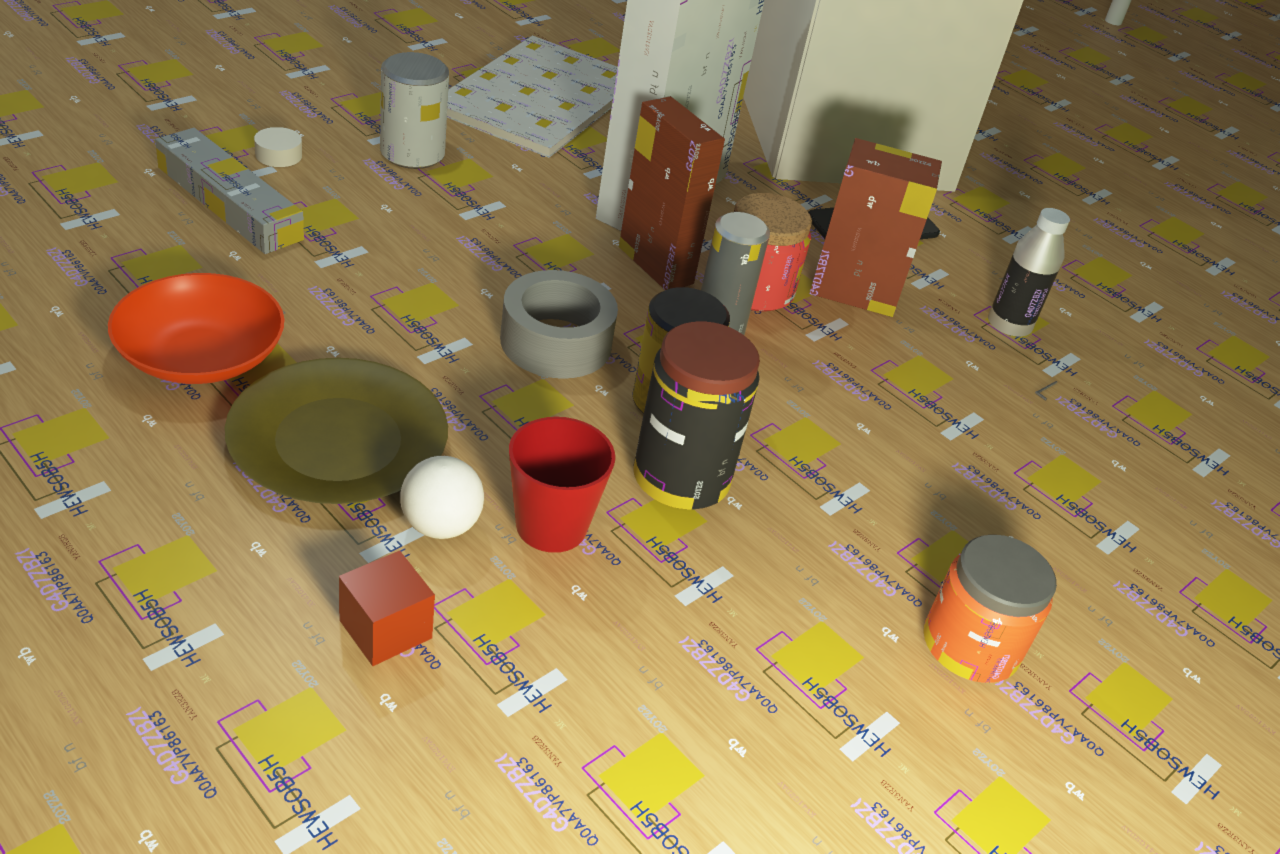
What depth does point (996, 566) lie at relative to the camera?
97.0 centimetres

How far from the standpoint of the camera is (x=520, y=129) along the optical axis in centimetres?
152.8

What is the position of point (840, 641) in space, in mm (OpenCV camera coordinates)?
(160, 171, 1016)

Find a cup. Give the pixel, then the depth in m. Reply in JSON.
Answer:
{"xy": [558, 465], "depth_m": 1.062}

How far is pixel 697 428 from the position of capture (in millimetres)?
1033

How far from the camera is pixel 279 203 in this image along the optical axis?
1.29 meters

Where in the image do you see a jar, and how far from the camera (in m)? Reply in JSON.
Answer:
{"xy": [990, 608], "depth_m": 0.952}

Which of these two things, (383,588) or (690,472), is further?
(690,472)

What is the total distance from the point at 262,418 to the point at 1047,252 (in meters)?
0.80

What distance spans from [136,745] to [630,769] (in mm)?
336

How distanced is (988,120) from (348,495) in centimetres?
113.4

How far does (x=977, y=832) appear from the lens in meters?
0.90

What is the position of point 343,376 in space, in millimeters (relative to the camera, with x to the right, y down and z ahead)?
(-268, -46, 1148)

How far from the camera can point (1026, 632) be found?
96.2 centimetres

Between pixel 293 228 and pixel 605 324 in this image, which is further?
pixel 293 228

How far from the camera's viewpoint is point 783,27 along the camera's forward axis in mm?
1532

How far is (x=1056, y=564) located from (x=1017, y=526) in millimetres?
50

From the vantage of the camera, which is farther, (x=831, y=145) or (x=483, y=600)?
(x=831, y=145)

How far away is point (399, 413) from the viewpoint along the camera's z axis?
113.0 centimetres
